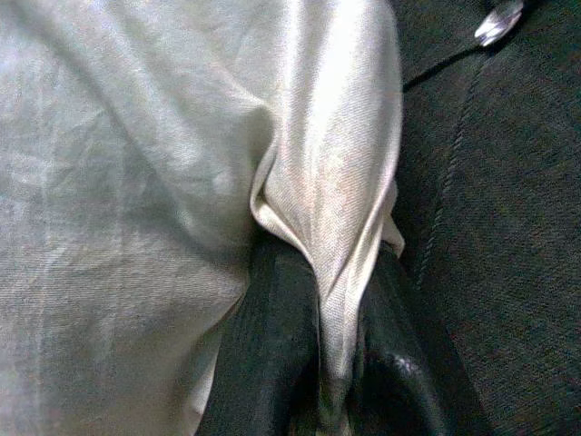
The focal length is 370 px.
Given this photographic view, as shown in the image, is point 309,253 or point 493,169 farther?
point 493,169

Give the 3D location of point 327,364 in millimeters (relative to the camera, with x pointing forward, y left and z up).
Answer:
(64, -6, -26)

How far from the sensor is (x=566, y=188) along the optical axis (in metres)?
0.11

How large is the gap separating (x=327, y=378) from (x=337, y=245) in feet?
0.08

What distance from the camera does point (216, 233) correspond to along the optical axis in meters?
0.08

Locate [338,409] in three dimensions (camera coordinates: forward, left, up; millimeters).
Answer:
(66, -8, -35)

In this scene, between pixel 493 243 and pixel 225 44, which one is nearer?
pixel 225 44

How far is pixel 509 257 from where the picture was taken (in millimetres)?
124

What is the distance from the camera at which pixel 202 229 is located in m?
0.08

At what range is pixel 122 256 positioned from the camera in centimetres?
7.3

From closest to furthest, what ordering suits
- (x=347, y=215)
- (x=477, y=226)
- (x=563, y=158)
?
(x=347, y=215) < (x=563, y=158) < (x=477, y=226)

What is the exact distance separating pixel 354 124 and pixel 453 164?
0.10 meters

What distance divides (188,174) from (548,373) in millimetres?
118

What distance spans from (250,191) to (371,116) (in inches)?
1.11

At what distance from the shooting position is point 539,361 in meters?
0.11

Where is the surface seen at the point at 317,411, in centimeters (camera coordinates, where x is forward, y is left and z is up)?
(6.5, -0.5, -3.5)

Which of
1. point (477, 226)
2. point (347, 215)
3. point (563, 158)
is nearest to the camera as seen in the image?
point (347, 215)

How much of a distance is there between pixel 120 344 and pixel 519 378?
0.385 feet

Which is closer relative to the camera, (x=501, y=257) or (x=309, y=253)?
(x=309, y=253)

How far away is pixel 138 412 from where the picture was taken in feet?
0.28

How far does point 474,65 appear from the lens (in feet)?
0.49

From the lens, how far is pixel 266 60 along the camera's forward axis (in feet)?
0.26
